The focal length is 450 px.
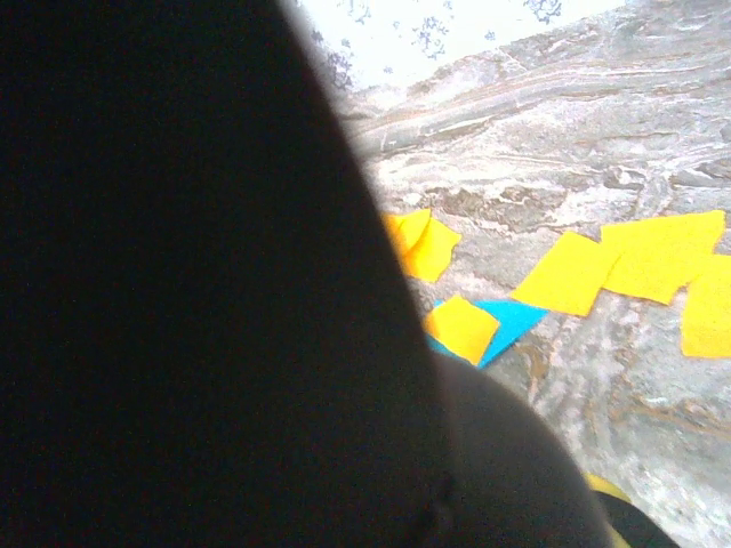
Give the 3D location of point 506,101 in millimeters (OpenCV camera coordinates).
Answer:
(131, -163, 417)

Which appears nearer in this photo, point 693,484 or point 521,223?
point 693,484

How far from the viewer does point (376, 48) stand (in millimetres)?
491

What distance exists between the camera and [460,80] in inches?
18.27

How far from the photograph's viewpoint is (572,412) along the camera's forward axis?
10.00 inches

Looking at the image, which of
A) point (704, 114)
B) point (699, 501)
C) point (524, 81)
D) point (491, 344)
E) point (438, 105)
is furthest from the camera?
point (438, 105)

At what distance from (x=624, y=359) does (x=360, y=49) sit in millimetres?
415

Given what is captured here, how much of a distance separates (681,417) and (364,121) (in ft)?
1.320

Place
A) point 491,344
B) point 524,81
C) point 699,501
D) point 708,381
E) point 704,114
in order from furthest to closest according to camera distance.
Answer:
point 524,81
point 704,114
point 491,344
point 708,381
point 699,501

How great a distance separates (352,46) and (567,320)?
14.99 inches

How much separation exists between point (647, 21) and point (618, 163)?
168mm

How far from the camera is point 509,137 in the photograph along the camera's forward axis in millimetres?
390

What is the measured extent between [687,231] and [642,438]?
13.6 centimetres

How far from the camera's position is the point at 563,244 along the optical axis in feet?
1.023

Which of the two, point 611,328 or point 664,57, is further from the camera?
point 664,57

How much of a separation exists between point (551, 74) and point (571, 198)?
5.96 inches

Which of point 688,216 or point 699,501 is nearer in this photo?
point 699,501

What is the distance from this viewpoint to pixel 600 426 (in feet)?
0.802

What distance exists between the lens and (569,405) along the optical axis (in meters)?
0.257

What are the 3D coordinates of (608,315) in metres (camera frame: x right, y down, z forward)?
(0.149, 0.025, 0.274)

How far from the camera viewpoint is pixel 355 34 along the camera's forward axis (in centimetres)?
48.1

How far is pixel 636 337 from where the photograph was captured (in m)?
0.260

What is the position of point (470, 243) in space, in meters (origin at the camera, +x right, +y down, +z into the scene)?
(0.081, -0.024, 0.349)
